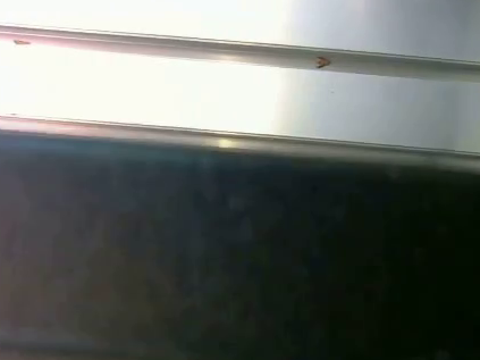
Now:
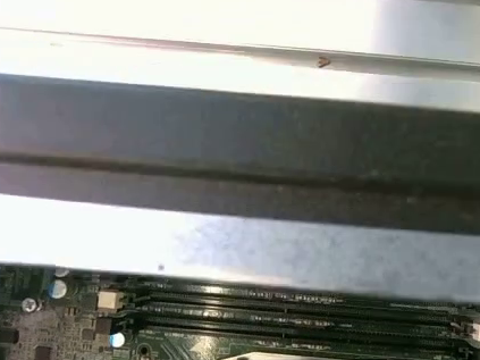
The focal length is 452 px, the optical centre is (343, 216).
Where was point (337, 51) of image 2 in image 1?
[337, 50]
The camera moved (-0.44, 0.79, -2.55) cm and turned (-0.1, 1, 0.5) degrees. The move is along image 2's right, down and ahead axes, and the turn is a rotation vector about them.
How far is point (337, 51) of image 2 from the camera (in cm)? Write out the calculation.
In image 1: (337, 50)
Lens distortion: small
With the camera's turn undone = (337, 50) rotated by (0.1, -1, -0.5) degrees = (328, 49)
Parallax in x = 328 - 337 = -9 px, too small to triangulate
Estimated depth ~ 22.6 cm
